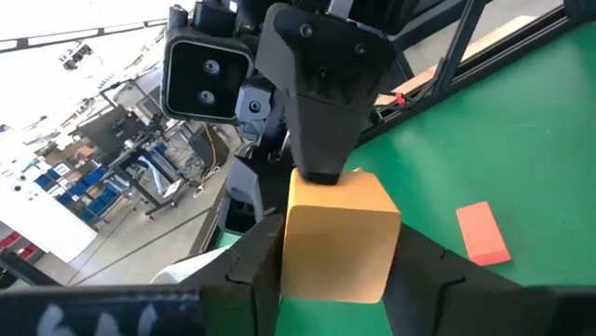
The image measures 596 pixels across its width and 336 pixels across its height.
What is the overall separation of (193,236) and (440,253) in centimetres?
316.9

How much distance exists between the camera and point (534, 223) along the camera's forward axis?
0.261 metres

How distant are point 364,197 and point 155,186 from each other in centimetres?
473.5

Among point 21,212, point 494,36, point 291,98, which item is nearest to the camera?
point 291,98

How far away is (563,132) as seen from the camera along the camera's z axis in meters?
0.318

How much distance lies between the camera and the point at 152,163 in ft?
13.629

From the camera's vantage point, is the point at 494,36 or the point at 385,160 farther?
the point at 494,36

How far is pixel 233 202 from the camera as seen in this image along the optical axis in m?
0.191

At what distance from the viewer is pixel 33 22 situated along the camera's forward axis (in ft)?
10.722

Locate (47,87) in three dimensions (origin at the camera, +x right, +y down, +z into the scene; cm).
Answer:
(-362.5, -119.5, 427.7)

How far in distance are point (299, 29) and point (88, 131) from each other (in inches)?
171.20

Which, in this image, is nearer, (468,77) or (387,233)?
(387,233)

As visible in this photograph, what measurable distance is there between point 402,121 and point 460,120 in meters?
0.110

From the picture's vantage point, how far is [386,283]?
0.285 ft

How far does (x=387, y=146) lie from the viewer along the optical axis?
505 mm

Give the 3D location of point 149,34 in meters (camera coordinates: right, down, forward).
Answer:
(-2.301, -2.077, 4.550)

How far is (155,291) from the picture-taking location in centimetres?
3.5
